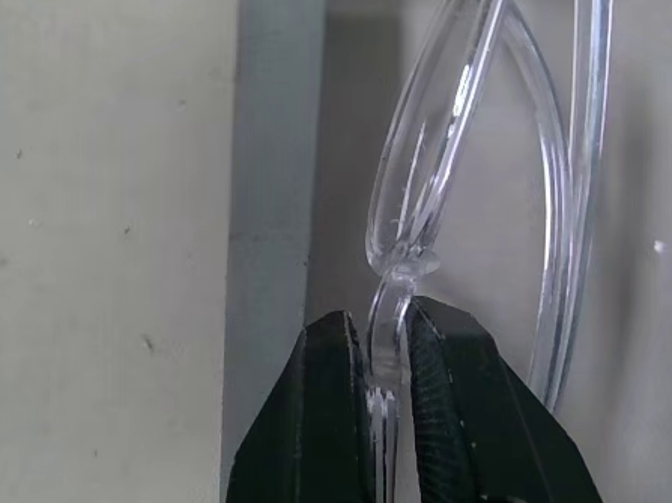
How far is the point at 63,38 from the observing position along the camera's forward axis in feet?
0.449

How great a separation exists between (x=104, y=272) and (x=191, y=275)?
0.065ft

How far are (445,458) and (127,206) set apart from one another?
0.088m

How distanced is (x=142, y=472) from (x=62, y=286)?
43 millimetres

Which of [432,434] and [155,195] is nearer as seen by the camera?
[432,434]

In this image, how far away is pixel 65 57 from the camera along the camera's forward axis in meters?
0.136

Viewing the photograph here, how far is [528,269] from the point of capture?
11.0cm

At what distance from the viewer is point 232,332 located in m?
0.118

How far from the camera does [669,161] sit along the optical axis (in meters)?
0.115

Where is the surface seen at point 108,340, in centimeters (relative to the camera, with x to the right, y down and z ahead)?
(-4.7, 1.9, 12.3)

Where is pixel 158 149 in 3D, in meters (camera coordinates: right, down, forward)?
(-0.038, -0.021, 0.128)

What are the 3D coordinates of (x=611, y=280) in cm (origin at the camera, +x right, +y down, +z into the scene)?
(5.1, 0.5, 11.2)

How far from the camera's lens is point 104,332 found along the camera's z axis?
12.4cm

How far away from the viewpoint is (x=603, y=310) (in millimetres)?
111

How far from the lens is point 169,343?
0.121 m

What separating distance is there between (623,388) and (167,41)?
0.380 feet

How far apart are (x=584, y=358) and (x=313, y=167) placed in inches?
2.42

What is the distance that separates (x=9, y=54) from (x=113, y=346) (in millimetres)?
72

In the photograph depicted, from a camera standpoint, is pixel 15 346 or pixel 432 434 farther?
pixel 15 346

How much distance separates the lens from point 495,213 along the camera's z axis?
110mm

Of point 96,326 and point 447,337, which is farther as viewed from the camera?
point 96,326
